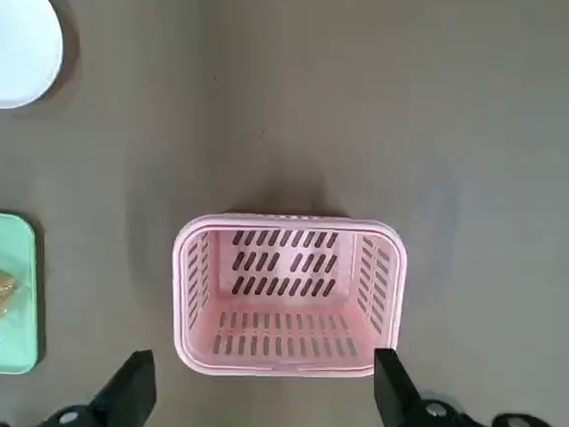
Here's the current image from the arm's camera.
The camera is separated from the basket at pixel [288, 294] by 61.3 cm.
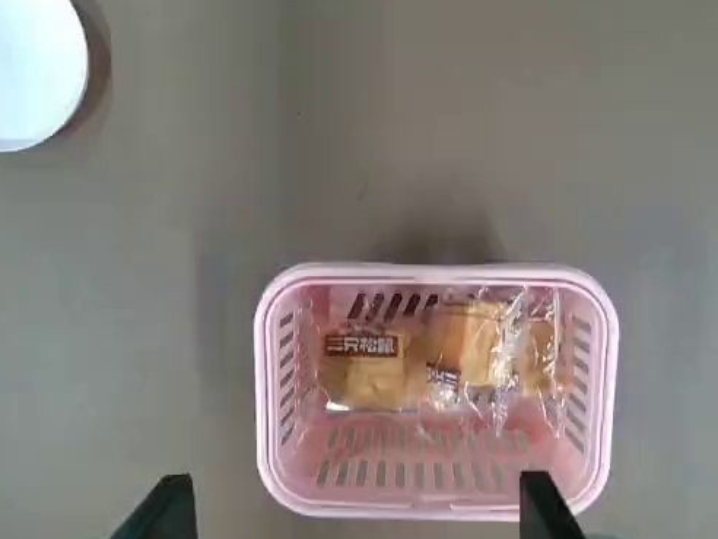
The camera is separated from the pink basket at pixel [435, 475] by 49.1 cm.
